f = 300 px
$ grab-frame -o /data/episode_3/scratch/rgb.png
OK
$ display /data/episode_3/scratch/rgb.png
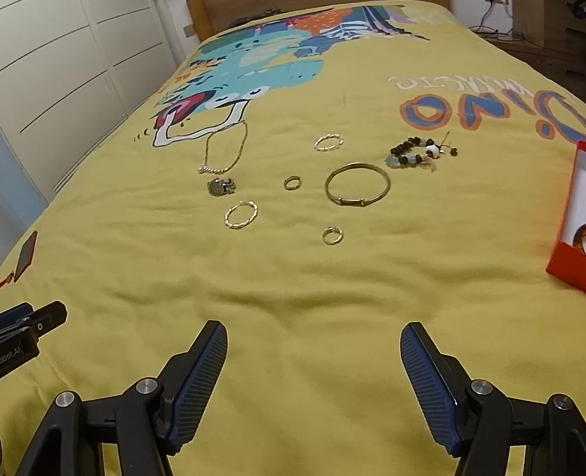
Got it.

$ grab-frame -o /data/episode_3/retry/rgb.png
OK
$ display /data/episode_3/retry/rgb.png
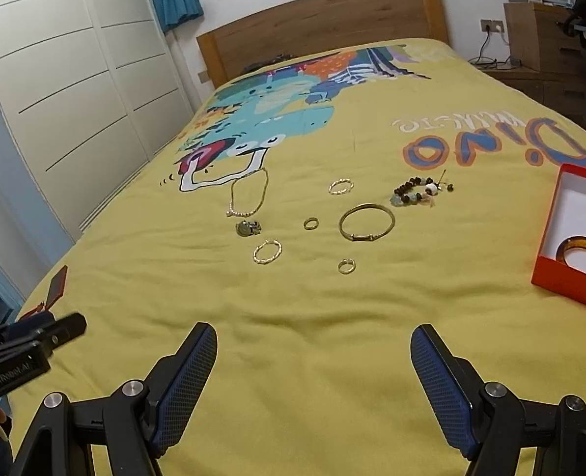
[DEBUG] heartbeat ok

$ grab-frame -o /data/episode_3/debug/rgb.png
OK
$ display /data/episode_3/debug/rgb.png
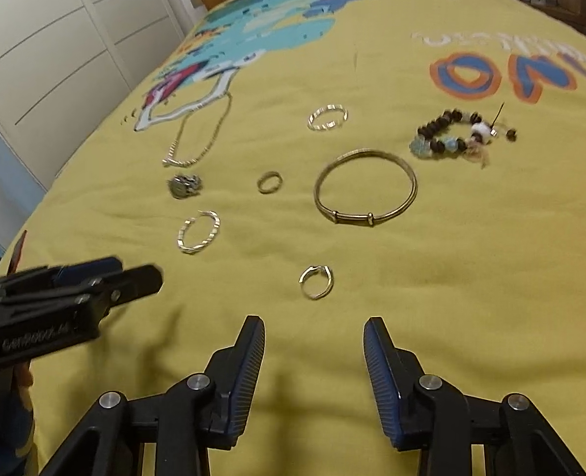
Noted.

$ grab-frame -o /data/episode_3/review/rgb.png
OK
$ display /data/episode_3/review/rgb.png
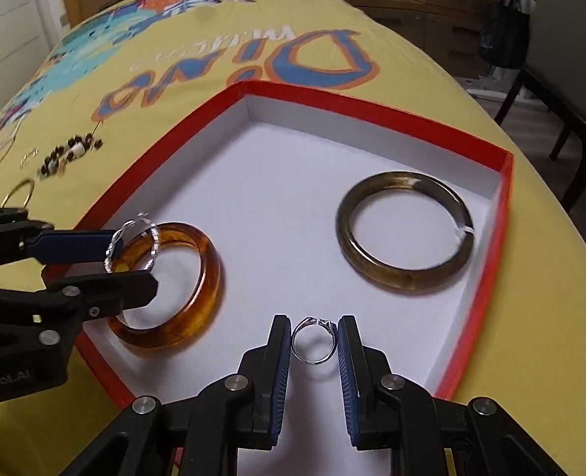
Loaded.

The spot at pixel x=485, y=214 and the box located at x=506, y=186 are 3 centimeters apart.
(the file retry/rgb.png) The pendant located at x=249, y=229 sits 44 centimeters from the camera.
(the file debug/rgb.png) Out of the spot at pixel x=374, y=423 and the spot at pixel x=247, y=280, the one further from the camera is the spot at pixel x=247, y=280.
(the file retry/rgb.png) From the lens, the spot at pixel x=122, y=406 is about 6 centimeters away.
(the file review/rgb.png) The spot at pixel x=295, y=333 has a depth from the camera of 13 centimeters.
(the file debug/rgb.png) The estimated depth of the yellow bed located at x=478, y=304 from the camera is 12 centimeters.
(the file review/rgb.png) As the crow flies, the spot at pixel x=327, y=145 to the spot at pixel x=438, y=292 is 13 centimeters.
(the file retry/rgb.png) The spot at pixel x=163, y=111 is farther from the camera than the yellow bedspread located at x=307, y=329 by 144 centimeters.
